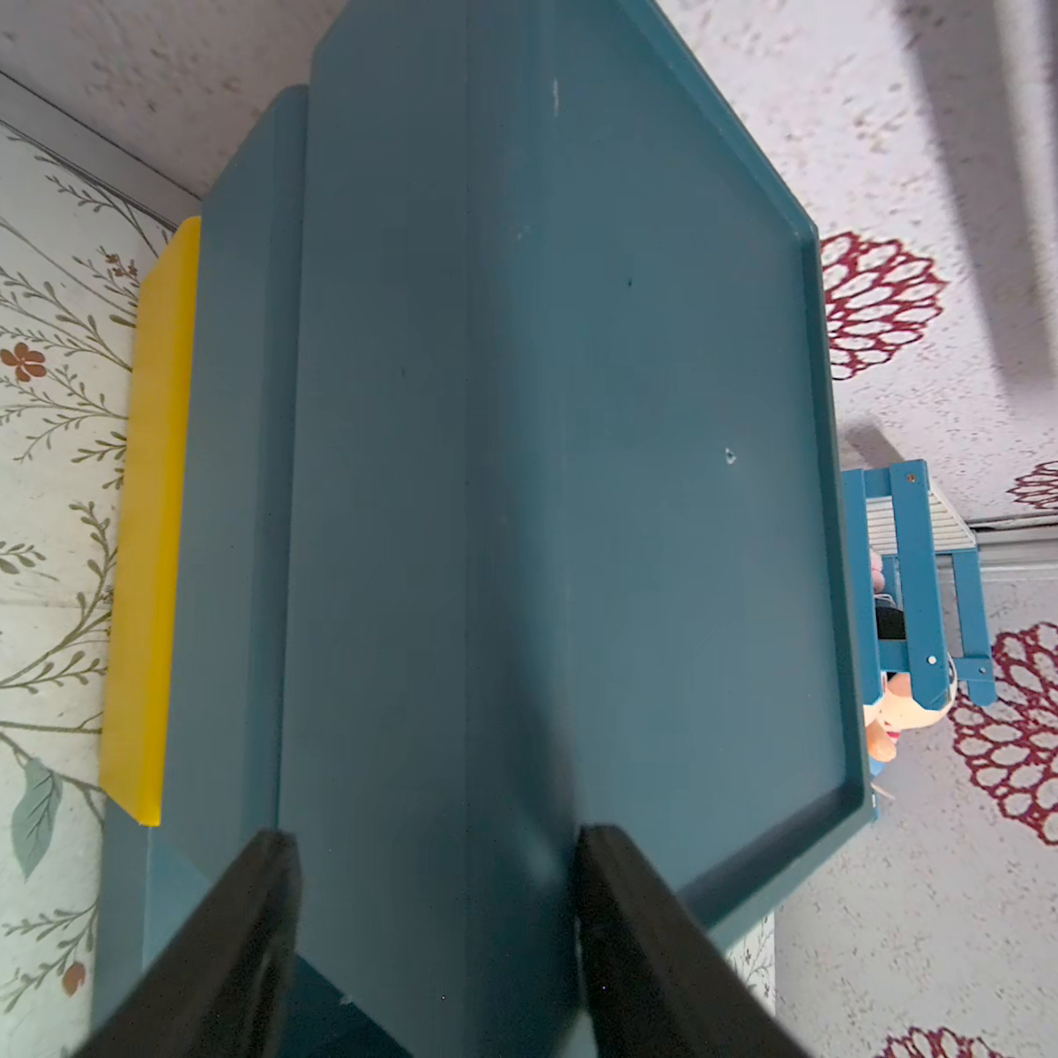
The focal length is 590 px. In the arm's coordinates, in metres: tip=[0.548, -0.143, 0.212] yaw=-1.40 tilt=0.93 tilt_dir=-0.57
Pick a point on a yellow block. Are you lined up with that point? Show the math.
Yellow block: at (148, 707)
Where the gripper would land if it went straight down: (450, 857)
Offset right in the image ≈ -0.008 m
Offset up in the image ≈ 0.012 m
Image right, in the arm's axes = (cos(yaw), sin(yaw)) = (cos(-1.40), sin(-1.40)) = (0.170, -0.985)
Image up, in the arm's axes = (-sin(yaw), cos(yaw)) = (0.985, 0.170)
Move = offset right × image right + offset up × image up = -0.008 × (0.170, -0.985) + 0.012 × (0.985, 0.170) = (0.010, 0.010) m
Goal = tip + move = (0.548, -0.143) + (0.010, 0.010) = (0.558, -0.133) m
Length of the move = √(0.010² + 0.010²) = 0.014 m
Lined up (within 0.02 m)? 0.014 < 0.02, so yes
